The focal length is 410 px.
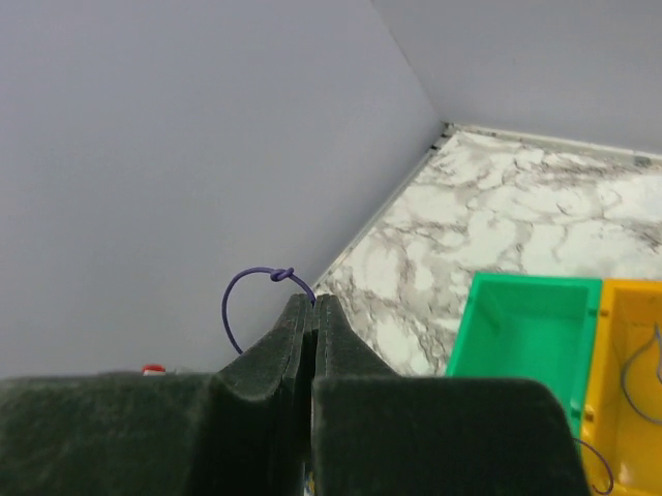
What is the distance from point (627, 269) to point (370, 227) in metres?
0.388

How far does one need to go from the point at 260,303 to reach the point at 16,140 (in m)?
0.421

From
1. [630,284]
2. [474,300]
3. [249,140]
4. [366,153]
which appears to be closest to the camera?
[630,284]

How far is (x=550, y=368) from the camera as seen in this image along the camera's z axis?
41.3 centimetres

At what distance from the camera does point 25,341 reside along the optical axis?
57.0 cm

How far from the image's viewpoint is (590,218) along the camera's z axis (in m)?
0.481

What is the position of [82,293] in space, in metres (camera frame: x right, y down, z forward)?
(-0.365, 0.063, 0.583)

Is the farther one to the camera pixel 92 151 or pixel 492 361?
pixel 92 151

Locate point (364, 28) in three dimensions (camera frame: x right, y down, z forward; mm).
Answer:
(49, -353, 641)

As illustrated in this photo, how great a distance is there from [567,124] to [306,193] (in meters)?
0.402

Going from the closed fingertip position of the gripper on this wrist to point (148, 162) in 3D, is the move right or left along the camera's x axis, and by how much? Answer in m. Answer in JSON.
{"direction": "left", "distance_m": 0.252}

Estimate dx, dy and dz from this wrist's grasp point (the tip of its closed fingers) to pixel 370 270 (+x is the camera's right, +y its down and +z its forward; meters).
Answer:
(0.066, 0.013, 0.506)

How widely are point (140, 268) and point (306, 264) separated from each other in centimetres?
28.0

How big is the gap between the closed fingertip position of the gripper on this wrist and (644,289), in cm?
32.2

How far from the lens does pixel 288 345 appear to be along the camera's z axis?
9.3 cm

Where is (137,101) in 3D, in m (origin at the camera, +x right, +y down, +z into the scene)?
(-0.259, -0.195, 0.529)

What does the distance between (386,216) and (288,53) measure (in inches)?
11.89

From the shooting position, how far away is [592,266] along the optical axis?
44.9cm

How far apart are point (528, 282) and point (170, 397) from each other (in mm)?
419

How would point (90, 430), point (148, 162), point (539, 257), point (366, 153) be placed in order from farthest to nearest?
1. point (366, 153)
2. point (148, 162)
3. point (539, 257)
4. point (90, 430)

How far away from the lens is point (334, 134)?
2.242 feet

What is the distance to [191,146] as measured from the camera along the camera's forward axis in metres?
0.582

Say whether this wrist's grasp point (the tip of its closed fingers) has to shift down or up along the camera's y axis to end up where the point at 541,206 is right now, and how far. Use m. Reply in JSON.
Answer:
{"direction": "up", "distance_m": 0.078}

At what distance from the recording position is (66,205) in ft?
1.751

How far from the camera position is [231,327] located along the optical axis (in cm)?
72.2

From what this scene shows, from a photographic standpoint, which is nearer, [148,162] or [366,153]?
[148,162]

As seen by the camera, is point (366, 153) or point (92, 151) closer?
point (92, 151)
